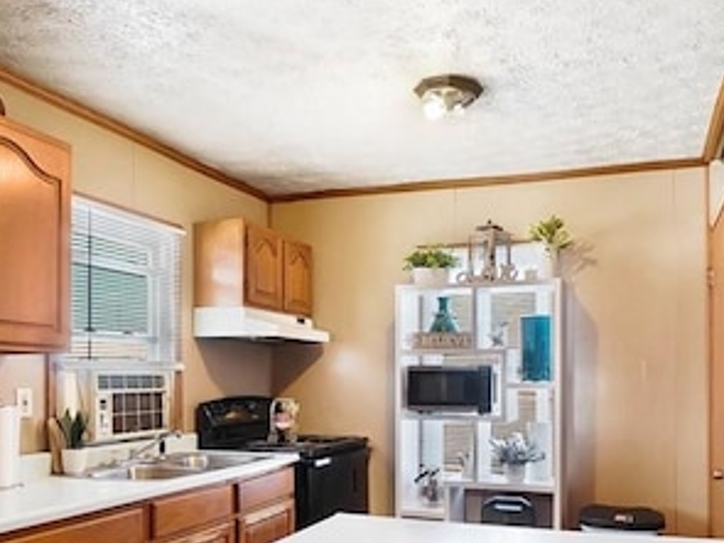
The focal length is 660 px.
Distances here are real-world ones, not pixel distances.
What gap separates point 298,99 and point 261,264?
1.20 m

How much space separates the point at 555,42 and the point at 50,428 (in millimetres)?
2511

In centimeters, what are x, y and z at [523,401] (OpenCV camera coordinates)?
(98, 78, 381)

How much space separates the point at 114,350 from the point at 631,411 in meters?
2.81

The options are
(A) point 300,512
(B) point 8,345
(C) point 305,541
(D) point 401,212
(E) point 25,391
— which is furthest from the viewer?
(D) point 401,212

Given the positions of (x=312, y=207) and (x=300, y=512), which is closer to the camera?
(x=300, y=512)

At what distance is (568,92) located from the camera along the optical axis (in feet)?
9.46

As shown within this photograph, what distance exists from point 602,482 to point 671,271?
130 centimetres

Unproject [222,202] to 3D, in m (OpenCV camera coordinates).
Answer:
(-0.80, -0.38, 4.23)

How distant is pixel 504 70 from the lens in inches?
106

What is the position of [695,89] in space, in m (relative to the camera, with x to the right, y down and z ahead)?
(1.42, -0.75, 2.80)

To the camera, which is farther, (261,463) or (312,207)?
(312,207)

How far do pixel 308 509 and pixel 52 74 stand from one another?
225 centimetres

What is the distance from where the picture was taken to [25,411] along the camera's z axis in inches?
110

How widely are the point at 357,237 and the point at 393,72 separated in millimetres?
1871

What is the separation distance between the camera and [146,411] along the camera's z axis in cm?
343

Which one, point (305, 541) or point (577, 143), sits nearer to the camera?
point (305, 541)

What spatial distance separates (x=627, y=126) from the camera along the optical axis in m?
3.26

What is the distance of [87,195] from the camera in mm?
3242

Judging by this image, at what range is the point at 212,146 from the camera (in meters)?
3.72

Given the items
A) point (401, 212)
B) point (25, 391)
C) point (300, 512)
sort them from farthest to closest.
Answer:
point (401, 212), point (300, 512), point (25, 391)

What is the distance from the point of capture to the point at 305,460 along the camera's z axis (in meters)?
3.47

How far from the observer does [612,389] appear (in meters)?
3.73
